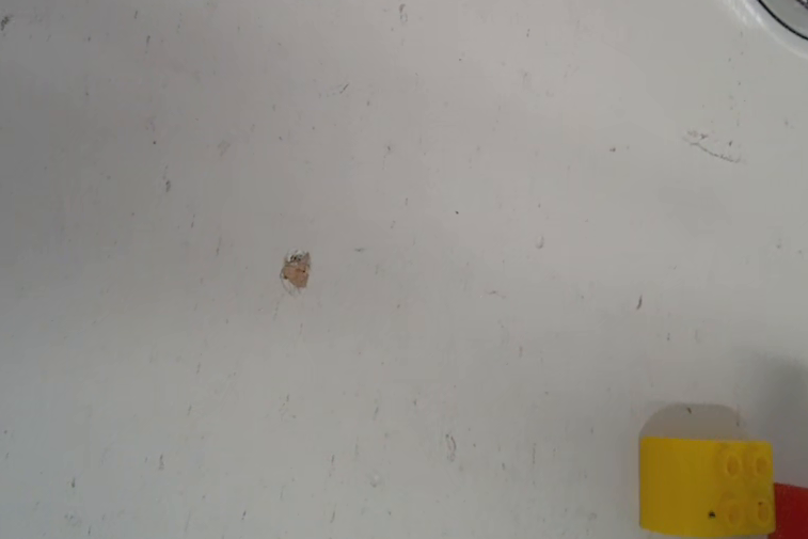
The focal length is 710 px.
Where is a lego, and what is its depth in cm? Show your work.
Location: (702, 485)
Endpoints: (639, 487), (772, 487)
Apparent span = 772 - 639 = 133 px
Physical span ≈ 5.4 cm
Depth = focal length × physical span / apparent span = 710 × 5.4 / 133 = 28.8 cm
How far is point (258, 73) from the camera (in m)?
0.236
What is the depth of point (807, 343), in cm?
33.8
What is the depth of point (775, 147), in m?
0.353
